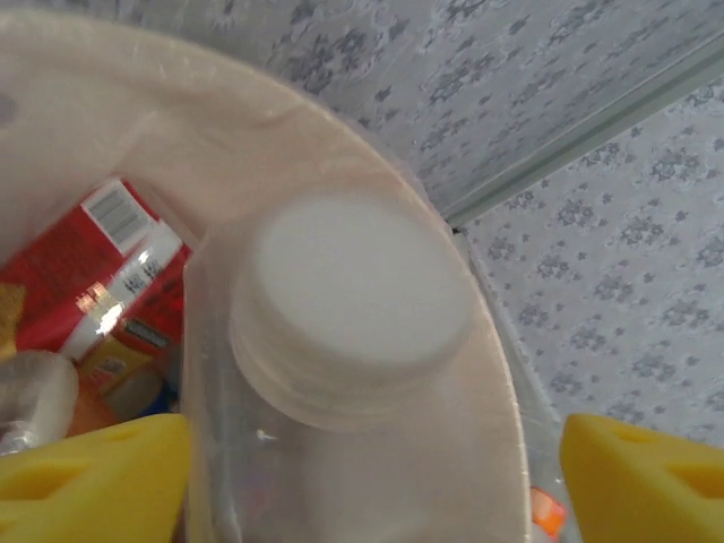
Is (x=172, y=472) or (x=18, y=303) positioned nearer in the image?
(x=172, y=472)

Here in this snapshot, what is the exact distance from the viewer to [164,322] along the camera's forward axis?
19.5cm

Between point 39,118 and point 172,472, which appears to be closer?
point 172,472

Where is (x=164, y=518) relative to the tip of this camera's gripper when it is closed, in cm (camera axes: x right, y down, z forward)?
(-4.0, 1.2, -0.9)

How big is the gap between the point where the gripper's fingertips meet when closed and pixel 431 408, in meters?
0.133

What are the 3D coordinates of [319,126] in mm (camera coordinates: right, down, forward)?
(-20, -62, 187)

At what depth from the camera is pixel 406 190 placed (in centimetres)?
19.9

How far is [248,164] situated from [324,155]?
37 mm

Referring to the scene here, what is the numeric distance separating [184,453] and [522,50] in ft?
0.991

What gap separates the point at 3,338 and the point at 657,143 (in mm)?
633

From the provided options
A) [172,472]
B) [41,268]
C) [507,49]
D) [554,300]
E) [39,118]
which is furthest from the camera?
[554,300]

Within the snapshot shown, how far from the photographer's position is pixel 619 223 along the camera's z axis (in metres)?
0.580

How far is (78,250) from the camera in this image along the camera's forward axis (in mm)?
179

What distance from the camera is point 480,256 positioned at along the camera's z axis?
2.432 feet

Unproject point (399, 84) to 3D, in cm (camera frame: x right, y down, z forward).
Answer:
(1.9, -11.1, 26.0)

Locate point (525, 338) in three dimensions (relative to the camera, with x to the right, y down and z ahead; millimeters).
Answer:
(256, 108, 718)

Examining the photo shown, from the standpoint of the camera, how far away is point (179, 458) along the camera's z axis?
0.291 ft

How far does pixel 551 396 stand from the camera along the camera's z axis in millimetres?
709

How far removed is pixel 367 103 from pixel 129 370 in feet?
0.634

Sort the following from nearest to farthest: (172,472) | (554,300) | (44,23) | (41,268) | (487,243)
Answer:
(172,472)
(44,23)
(41,268)
(554,300)
(487,243)

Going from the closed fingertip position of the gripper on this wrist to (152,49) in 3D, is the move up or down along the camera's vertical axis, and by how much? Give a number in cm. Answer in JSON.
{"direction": "up", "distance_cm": 11.0}

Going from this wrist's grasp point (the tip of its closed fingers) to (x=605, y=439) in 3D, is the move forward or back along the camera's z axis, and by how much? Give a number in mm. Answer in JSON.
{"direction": "back", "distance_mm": 17}

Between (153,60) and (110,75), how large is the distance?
0.051 ft

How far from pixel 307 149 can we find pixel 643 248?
0.533 m

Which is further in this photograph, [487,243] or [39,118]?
[487,243]

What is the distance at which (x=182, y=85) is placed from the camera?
16.3cm

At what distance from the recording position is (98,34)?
0.448 feet
